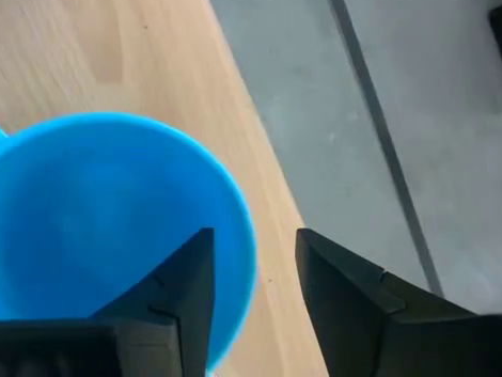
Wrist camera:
Straight-line distance, gripper fingertips to the bright blue mug at (74, 228)? Reply in plain English. Distance from the claw tips to the bright blue mug at (74, 228) is estimated at 88 mm.
